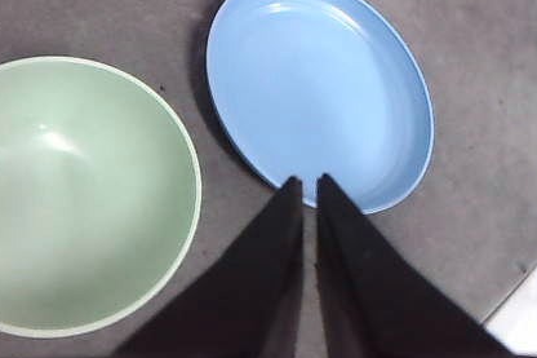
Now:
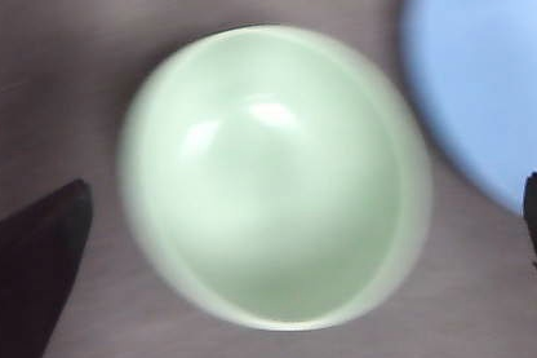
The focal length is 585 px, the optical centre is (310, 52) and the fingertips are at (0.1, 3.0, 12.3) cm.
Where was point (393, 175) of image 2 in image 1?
[184, 186]
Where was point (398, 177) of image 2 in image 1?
[189, 187]
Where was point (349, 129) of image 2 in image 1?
[140, 150]
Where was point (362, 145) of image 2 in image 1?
[153, 163]
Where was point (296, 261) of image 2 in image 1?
[85, 278]
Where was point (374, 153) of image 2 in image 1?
[168, 171]
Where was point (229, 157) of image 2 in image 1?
[11, 187]
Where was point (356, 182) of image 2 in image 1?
[149, 199]
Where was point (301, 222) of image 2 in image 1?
[90, 243]
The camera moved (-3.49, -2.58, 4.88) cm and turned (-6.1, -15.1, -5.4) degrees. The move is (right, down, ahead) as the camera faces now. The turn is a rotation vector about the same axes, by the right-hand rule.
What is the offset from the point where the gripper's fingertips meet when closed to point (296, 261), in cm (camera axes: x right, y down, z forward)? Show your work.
In image 1: (85, 278)
Lens distortion: small
With the camera's turn undone = (85, 278) rotated by (6.1, 15.1, 5.4) degrees = (238, 184)
Parallax in y = 184 - 261 = -77 px
Pixels from centre = 184 - 52 = 132 px
Depth = (focal length * move down - pixels from centre * move ahead) / parallax = (585 * (-2.58) - 132 * 4.88) / (-77) = (-1509.3 - 644.16) / (-77) = -2153.46 / (-77) = 28.0 cm
Right of the camera = (x - centre x) * depth / focal length = (296 - 310) * 28.0 / 585 = -0.7 cm
Down from the camera = (y - centre y) * depth / focal length = (261 - 52) * 28.0 / 585 = 10.0 cm
From the fingertips = (right, down, depth) - fingertips = (-0.7, 10.0, 28.0) - (0.1, 3.0, 12.3) = (-0.8, 7.0, 15.7) cm
Would closing now pinch that exact spot? no
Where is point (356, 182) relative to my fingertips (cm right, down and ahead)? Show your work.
In image 1: (149, 199)
Lens distortion: small
With the camera's turn undone = (149, 199) rotated by (6.1, 15.1, 5.4) degrees = (299, 122)
Parallax in y = 122 - 182 = -60 px
Pixels from centre = 122 - 52 = 70 px
Depth = (focal length * move down - pixels from centre * move ahead) / parallax = (585 * (-2.58) - 70 * 4.88) / (-60) = (-1509.3 - 341.6) / (-60) = -1850.9 / (-60) = 30.8 cm
Right of the camera = (x - centre x) * depth / focal length = (356 - 310) * 30.8 / 585 = 2.4 cm
Down from the camera = (y - centre y) * depth / focal length = (182 - 52) * 30.8 / 585 = 6.8 cm
From the fingertips = (right, down, depth) - fingertips = (2.4, 6.8, 30.8) - (0.1, 3.0, 12.3) = (2.3, 3.8, 18.5) cm
Would closing now pinch that exact spot? no
